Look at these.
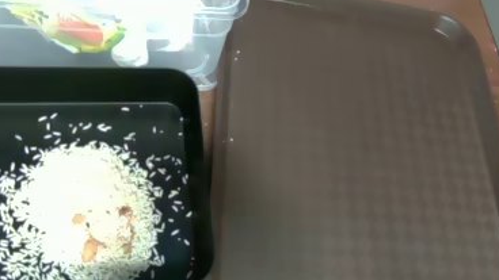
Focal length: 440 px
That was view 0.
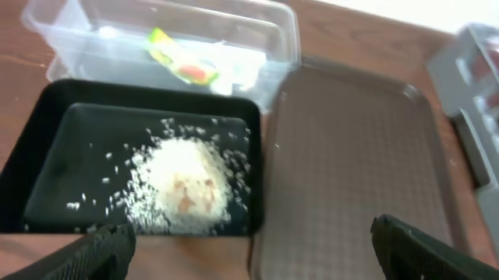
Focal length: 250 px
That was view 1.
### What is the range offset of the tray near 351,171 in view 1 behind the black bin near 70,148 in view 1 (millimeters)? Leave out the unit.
67

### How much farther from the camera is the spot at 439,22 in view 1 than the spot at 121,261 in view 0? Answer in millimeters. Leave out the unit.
292

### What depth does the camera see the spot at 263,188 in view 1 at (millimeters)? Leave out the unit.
308

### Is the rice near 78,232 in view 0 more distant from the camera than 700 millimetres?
No.

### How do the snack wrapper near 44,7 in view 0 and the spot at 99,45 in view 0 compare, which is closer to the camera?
snack wrapper near 44,7 in view 0

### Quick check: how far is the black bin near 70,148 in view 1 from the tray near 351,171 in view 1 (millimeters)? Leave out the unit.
383

